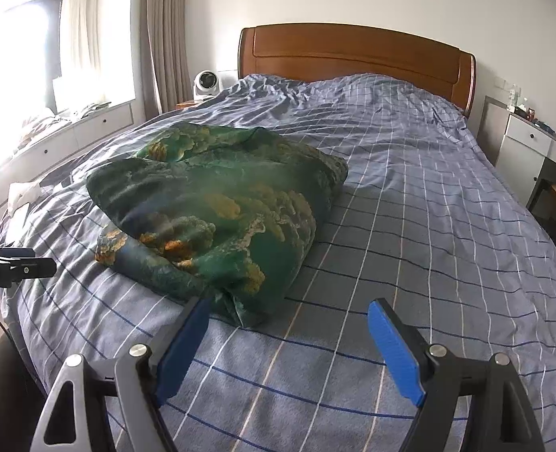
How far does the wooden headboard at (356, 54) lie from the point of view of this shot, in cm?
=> It's roughly 133.4 centimeters from the lens.
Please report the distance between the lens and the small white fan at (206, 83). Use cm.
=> It's roughly 187.9 centimeters from the lens.
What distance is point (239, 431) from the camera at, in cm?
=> About 13.7 centimeters from the camera.
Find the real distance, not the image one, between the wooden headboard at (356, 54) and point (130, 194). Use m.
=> I'd say 1.733 meters.
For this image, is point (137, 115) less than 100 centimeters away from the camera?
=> no
